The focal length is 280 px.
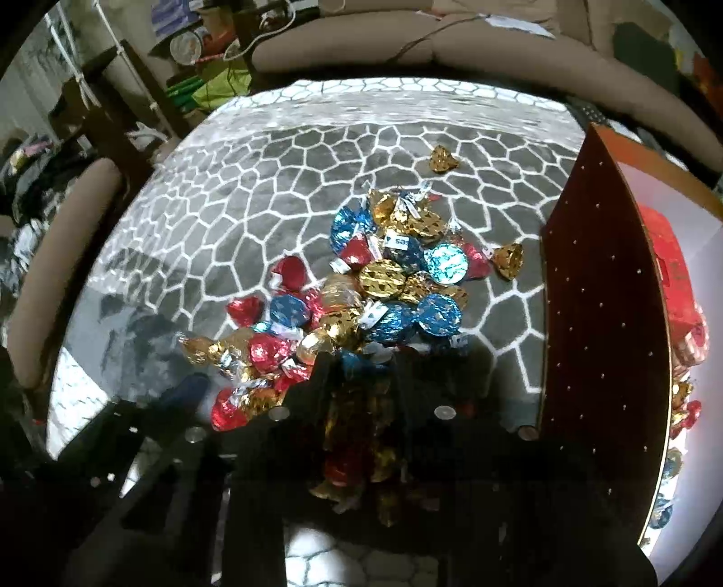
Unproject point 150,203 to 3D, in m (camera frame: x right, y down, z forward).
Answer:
(-0.271, -0.114, 0.274)

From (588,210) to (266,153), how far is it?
28.2cm

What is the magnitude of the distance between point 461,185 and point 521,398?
15.4cm

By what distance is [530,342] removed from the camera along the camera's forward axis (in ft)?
0.442

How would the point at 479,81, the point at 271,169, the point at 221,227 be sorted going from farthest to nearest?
the point at 479,81 > the point at 271,169 > the point at 221,227

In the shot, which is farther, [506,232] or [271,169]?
[271,169]

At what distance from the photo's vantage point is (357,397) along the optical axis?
0.370 ft

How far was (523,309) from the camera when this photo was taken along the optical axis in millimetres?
144

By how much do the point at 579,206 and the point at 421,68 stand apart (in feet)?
2.492

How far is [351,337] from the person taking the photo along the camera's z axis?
131 millimetres

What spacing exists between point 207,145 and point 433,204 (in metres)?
0.321

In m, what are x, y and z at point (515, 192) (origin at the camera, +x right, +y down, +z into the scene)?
(0.120, -0.077, 0.182)

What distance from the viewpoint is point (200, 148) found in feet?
1.002

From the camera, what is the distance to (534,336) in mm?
135

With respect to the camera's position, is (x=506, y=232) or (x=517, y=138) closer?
(x=506, y=232)

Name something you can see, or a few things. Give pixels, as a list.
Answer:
- dark red box [601, 293]
- chair [58, 280]
- small red carton [673, 271]

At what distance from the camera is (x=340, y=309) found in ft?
0.449

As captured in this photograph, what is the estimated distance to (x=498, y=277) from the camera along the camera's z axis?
0.155 meters
